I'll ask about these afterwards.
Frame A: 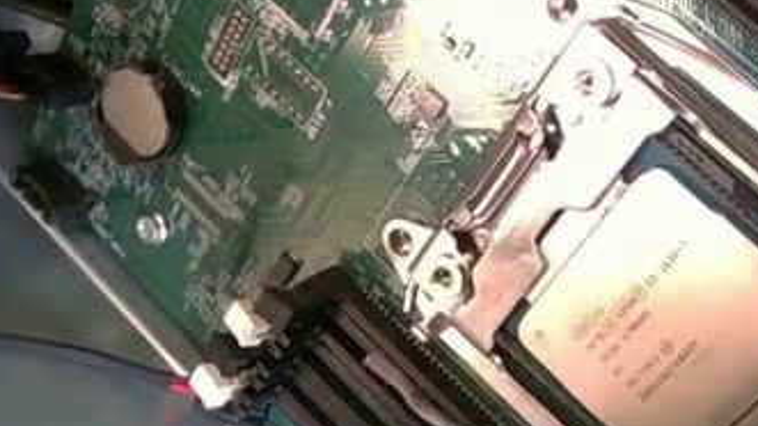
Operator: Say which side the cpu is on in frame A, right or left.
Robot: right
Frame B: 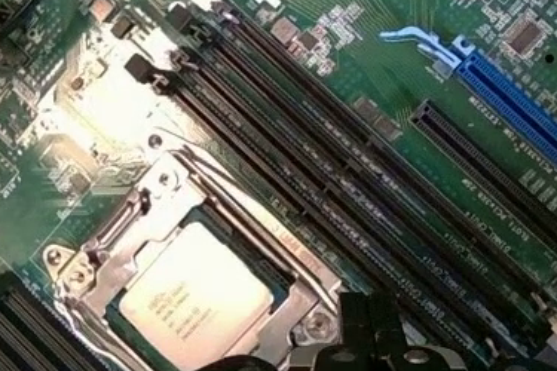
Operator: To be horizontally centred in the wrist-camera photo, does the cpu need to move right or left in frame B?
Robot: right
